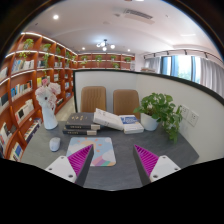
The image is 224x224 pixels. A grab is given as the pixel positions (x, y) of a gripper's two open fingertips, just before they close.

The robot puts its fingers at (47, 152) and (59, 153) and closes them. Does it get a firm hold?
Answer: No

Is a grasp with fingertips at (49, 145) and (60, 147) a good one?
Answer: Yes

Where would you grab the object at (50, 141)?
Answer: [[49, 145], [61, 145]]

